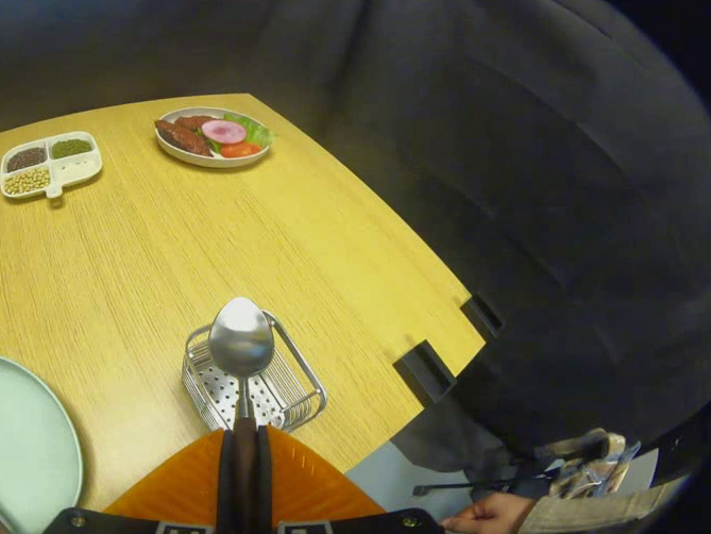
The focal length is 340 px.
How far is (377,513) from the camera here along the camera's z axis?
0.074 meters

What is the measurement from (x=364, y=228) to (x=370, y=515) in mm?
511

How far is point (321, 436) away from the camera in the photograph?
288 millimetres

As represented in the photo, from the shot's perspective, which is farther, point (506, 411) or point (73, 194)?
point (506, 411)

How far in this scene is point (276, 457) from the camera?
0.107 metres

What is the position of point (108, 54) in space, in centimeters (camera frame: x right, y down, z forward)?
(-39.7, -47.6, 38.5)

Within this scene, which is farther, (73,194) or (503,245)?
(503,245)

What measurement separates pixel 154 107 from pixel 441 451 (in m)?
1.730

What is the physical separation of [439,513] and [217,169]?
5.235 ft

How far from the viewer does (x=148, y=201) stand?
0.390 m

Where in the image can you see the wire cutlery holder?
(261, 384)

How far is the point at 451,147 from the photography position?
25.58 inches

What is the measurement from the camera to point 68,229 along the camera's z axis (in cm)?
30.1

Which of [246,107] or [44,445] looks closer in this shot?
[44,445]

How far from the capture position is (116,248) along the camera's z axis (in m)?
0.322

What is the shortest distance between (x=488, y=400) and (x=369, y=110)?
1.047 meters

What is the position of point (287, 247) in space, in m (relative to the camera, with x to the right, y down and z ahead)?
(-0.090, -0.030, 0.449)

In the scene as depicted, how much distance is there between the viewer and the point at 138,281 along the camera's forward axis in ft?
1.020
